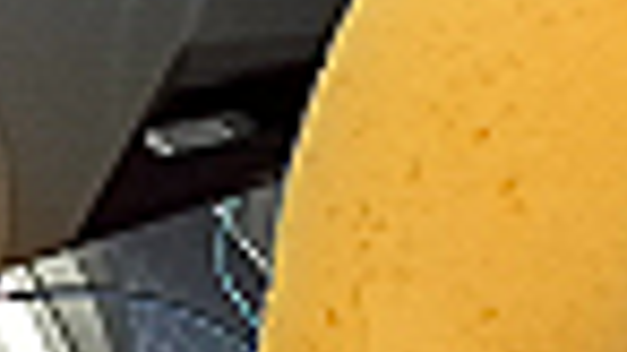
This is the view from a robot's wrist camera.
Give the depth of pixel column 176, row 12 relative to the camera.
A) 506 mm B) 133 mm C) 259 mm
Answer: C
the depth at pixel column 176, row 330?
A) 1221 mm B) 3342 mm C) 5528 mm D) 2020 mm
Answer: A
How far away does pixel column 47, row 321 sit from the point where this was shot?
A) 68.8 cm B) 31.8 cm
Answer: A
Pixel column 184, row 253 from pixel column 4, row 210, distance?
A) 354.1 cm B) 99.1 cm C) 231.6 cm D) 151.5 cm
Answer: B
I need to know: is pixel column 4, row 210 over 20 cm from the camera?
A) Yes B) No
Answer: B
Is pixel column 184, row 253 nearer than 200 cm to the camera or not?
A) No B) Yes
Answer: B
